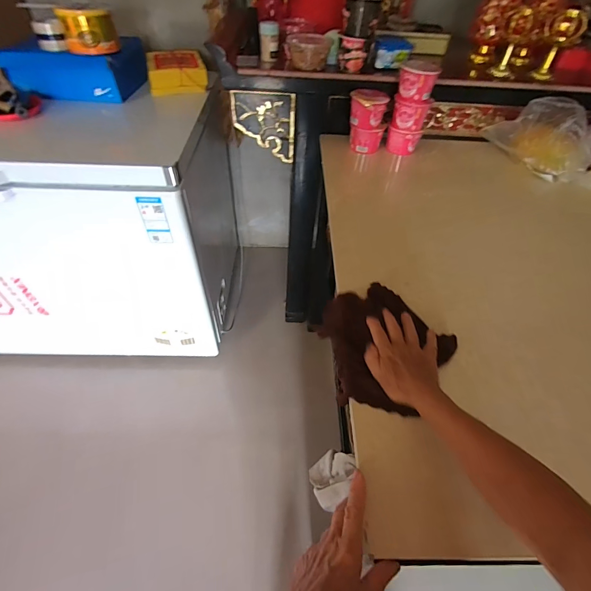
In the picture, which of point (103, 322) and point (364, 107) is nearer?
point (364, 107)

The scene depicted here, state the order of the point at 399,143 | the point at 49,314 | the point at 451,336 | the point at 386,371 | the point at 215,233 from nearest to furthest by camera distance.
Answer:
the point at 386,371, the point at 451,336, the point at 399,143, the point at 49,314, the point at 215,233

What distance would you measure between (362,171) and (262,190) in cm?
86.2

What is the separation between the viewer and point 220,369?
1.516 metres

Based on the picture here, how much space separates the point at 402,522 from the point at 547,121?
3.034 ft

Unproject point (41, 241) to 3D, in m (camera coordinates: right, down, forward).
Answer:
(-0.900, -0.193, 1.183)

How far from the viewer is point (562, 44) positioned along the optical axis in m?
0.840

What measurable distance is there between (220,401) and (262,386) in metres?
0.197

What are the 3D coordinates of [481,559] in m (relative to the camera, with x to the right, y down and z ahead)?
(0.183, 0.261, 0.329)

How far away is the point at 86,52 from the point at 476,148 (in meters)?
1.154

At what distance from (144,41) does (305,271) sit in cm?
103.5

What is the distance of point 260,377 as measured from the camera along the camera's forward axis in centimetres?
151.1

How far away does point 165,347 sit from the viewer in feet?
4.444

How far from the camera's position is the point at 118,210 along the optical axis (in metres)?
1.184

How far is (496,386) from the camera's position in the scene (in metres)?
0.463

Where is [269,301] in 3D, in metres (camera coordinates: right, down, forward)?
(-0.130, 0.028, 1.653)

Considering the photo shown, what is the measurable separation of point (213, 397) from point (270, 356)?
0.307 meters

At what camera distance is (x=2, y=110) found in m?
0.899

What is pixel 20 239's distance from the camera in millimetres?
1163

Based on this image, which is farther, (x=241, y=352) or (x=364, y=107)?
(x=241, y=352)

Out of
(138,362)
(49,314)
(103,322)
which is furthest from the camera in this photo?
(138,362)

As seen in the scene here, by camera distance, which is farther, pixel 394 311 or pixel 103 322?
pixel 103 322

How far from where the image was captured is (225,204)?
1.652 m
